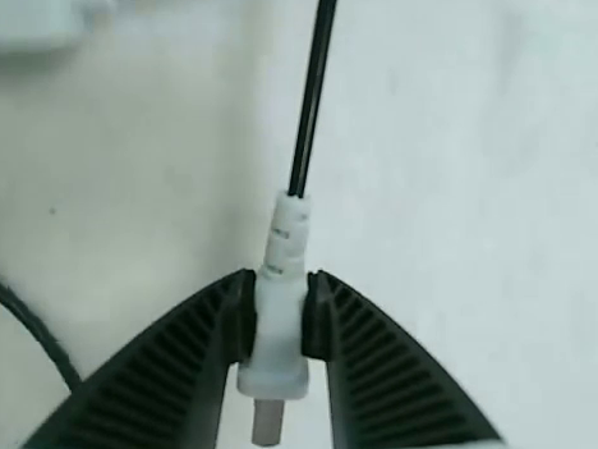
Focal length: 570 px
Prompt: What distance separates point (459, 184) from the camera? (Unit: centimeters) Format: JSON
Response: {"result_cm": 15.1}

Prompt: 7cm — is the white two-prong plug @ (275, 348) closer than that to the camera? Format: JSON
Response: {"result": false}

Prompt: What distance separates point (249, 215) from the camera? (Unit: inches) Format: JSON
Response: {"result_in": 5.8}

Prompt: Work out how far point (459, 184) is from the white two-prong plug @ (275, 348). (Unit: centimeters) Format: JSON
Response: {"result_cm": 6.5}

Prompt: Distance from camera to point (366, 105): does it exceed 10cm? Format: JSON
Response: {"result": true}

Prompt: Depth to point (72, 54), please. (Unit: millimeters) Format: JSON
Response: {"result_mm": 134}

